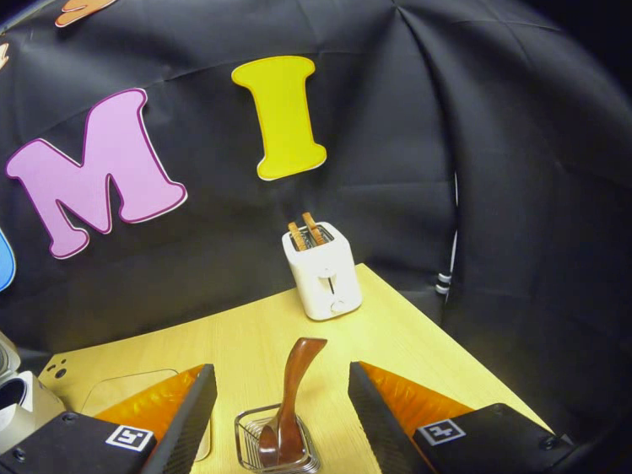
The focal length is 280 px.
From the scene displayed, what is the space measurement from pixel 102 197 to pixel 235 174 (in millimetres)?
271

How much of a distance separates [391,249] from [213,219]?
1.379 ft

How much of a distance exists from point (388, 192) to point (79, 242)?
2.251ft

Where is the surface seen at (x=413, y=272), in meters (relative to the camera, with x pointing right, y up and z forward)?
(0.253, -0.099, 0.660)

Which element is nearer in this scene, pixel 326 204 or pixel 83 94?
pixel 83 94

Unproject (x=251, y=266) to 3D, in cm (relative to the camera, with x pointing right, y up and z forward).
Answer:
(-14.6, -7.6, 60.2)

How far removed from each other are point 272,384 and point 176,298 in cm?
34.2

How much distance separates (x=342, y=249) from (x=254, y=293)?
0.290 meters

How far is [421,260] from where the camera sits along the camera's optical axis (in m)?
0.644

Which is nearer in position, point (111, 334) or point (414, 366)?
point (414, 366)

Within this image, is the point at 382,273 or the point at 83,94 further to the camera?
the point at 382,273

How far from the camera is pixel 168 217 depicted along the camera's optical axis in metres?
0.470

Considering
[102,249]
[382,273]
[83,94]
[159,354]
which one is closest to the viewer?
[83,94]

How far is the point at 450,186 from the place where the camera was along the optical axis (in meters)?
0.572

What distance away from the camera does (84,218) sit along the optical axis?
0.383m

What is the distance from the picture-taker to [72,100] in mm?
280

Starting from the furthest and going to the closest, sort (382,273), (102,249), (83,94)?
(382,273), (102,249), (83,94)

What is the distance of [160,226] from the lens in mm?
471

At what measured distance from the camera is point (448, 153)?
0.547 metres

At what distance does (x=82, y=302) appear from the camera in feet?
1.465

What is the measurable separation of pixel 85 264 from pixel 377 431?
24.34 inches

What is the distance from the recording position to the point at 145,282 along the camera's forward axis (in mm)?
506

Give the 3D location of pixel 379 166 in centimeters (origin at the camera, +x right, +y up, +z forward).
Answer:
(14.6, 18.0, 58.2)
